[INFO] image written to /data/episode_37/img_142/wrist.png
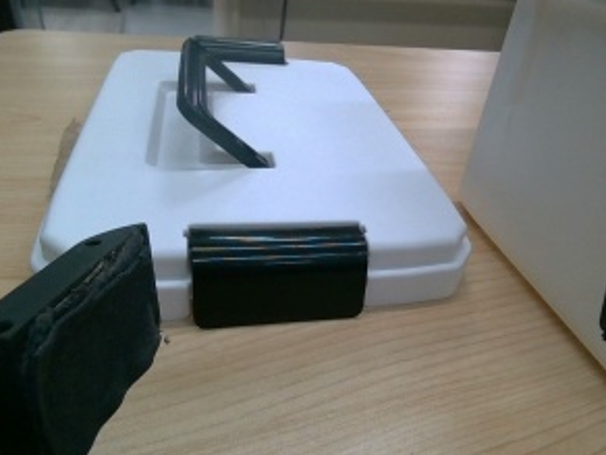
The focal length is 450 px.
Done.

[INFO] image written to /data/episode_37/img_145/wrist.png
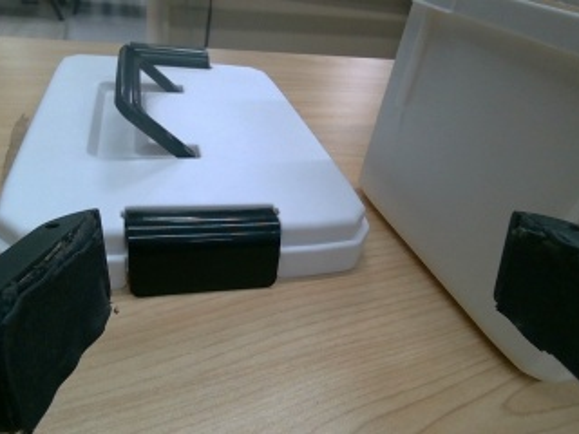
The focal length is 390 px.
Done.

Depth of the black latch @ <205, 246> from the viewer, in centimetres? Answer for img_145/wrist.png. About 16.6 cm
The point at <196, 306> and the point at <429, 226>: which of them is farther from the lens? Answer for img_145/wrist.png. The point at <429, 226>
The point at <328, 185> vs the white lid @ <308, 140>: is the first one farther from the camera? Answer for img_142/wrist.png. No
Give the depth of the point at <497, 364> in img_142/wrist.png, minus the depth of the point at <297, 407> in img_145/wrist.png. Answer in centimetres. 2.8 cm
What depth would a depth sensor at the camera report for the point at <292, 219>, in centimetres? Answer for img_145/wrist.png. About 18.4 cm
